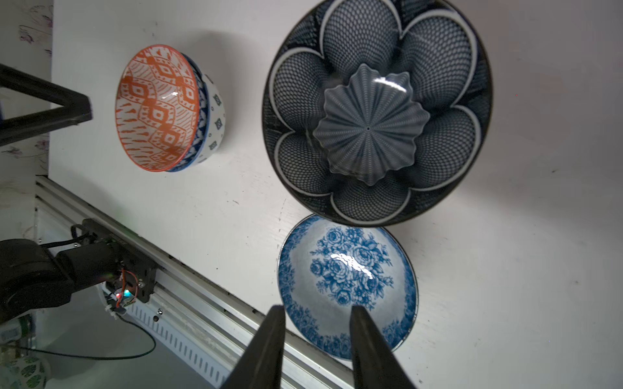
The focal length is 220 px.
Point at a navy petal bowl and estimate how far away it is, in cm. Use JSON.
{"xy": [373, 111], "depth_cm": 15.1}
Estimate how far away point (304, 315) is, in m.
0.201
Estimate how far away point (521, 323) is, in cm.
18.0
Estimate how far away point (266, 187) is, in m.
0.259
